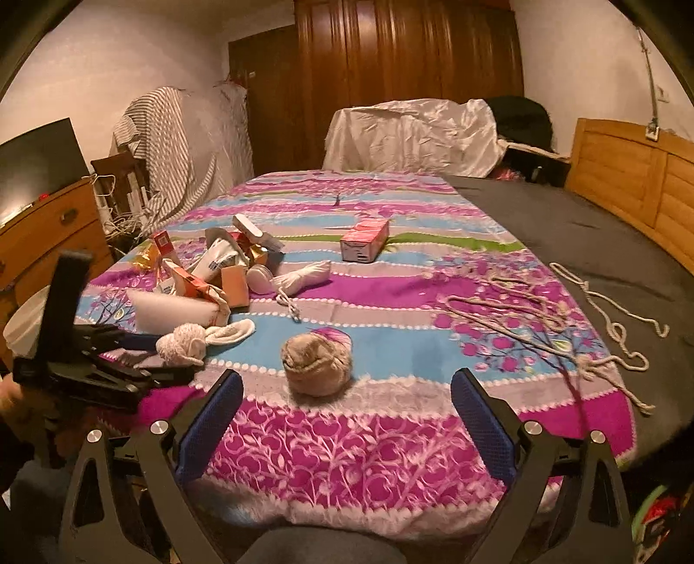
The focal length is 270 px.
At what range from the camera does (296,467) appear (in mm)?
161

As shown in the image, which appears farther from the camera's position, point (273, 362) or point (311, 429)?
point (273, 362)

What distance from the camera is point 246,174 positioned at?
223.5cm

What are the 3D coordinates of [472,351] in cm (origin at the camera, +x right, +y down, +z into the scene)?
(12.8, 5.3, 25.2)

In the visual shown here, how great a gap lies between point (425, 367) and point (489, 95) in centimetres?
249.9

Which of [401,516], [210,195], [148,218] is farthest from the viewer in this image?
[210,195]

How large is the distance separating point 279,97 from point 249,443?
120.33 inches

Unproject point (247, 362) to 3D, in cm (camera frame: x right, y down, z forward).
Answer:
(-9.6, 6.0, 23.9)

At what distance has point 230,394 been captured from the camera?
0.105 m

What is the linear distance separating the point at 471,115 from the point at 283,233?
5.577 ft

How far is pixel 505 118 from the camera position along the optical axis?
1284 mm

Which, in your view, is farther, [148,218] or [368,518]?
[148,218]

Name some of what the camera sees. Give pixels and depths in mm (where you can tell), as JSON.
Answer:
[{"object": "dark wooden wardrobe", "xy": [408, 78], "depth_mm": 1587}, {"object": "dresser", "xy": [44, 243]}, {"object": "bed", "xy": [542, 226], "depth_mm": 607}, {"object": "wooden headboard", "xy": [629, 174]}]

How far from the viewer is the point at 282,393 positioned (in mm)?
209

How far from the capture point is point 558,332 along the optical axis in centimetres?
25.9

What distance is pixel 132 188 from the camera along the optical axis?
47.90 inches

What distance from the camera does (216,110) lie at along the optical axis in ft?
5.458

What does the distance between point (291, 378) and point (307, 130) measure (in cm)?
230.2
